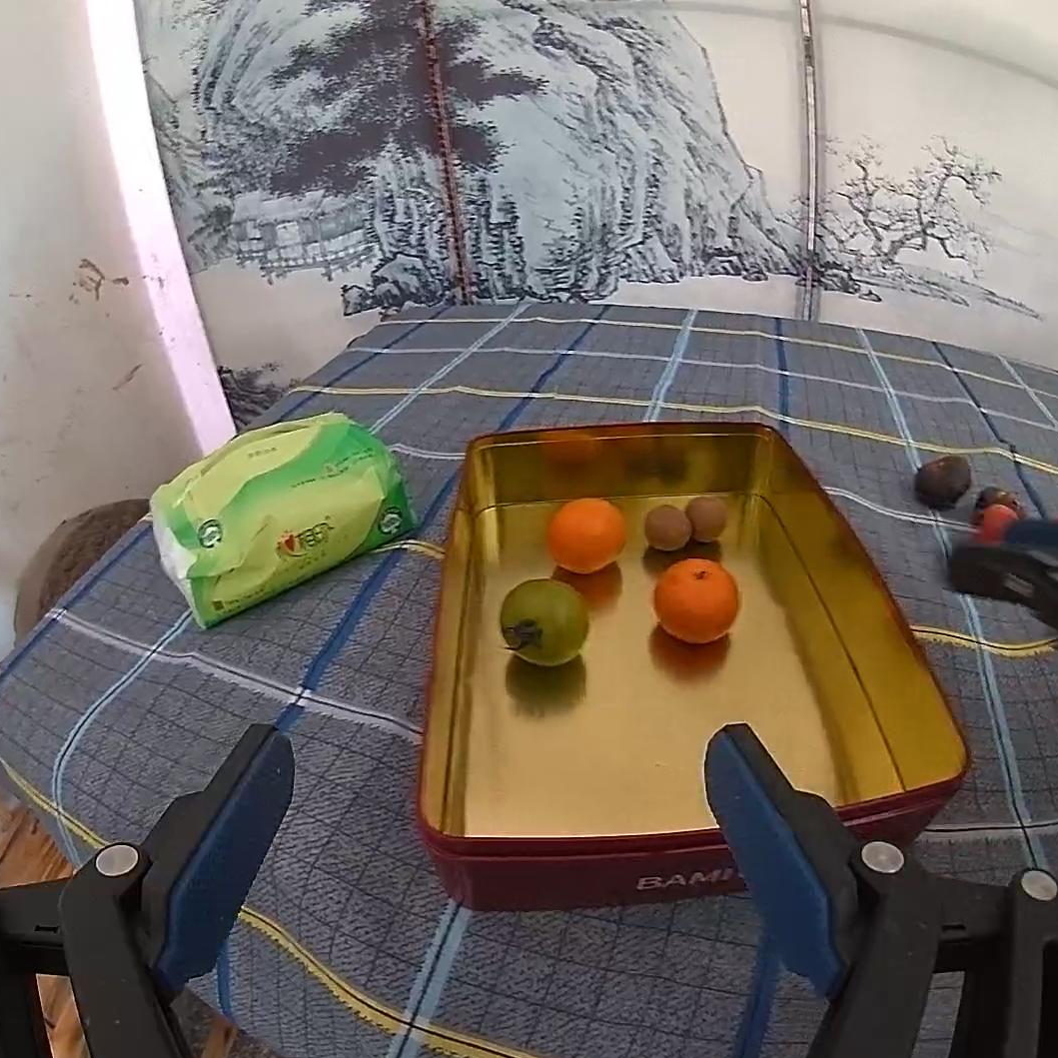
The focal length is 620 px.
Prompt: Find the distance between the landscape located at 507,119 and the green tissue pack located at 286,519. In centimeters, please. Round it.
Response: 68 cm

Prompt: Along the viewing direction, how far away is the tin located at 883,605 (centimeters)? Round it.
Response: 21 cm

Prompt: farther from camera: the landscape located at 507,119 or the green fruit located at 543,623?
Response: the landscape

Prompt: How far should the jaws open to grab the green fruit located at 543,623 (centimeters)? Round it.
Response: 4 cm

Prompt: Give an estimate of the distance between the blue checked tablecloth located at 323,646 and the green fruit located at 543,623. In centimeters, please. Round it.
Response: 11 cm

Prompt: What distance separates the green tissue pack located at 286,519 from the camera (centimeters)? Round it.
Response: 30 cm

